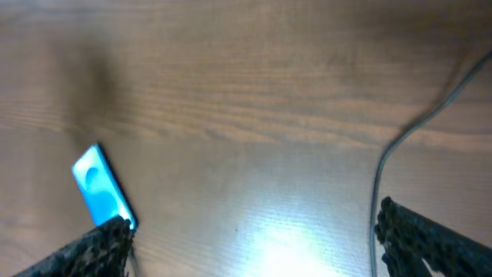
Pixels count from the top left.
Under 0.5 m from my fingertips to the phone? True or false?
true
